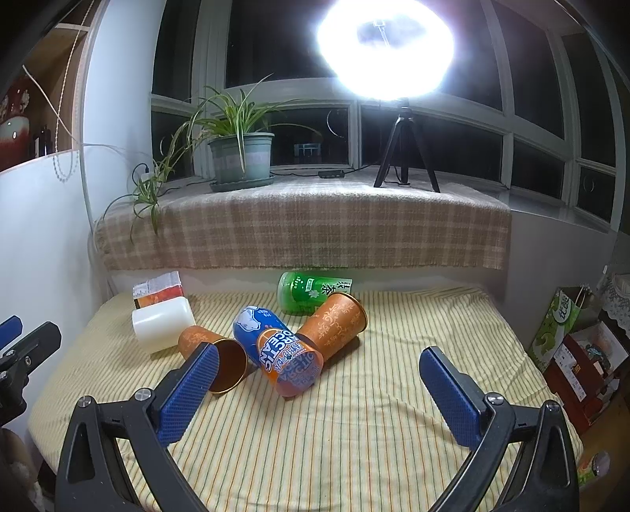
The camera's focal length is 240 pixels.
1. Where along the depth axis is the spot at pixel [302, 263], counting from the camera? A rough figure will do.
427 mm
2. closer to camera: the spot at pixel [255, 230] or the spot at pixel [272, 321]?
the spot at pixel [272, 321]
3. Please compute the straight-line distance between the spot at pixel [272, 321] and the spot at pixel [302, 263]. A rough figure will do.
154 mm
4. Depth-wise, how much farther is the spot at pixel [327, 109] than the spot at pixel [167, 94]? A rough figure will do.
297 mm
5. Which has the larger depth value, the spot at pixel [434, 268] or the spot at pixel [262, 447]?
the spot at pixel [434, 268]
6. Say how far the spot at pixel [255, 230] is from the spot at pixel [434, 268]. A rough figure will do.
337 mm
